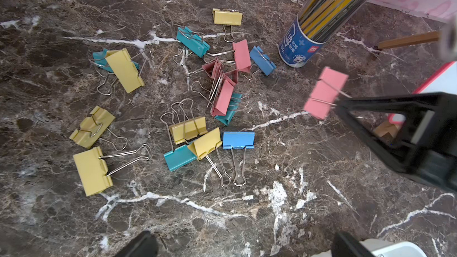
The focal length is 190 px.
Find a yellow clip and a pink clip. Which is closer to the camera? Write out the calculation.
Yellow clip: pixel (96, 123), depth ≈ 24.1 cm
Pink clip: pixel (242, 55), depth ≈ 32.9 cm
Comparison: 24.1 < 32.9
Closer to the camera: yellow clip
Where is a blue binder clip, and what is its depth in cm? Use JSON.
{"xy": [180, 156], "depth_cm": 26.4}
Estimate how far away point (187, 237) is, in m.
0.259
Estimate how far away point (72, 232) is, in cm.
22.6
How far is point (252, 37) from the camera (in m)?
0.362
